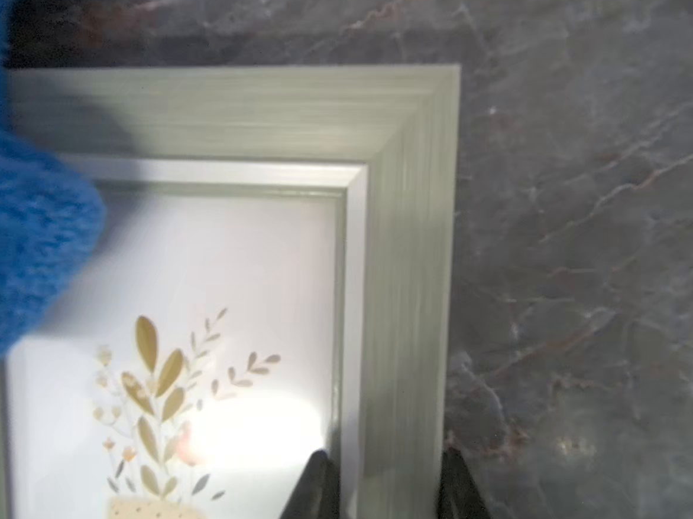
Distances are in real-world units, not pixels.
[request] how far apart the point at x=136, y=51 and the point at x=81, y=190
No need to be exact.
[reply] 4 centimeters
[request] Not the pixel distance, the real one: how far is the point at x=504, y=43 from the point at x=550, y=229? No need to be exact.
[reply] 4 centimeters
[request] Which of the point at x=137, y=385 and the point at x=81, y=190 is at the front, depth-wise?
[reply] the point at x=81, y=190
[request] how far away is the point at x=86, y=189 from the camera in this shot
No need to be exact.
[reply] 9 centimeters
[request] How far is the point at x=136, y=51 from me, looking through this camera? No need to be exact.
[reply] 11 centimeters
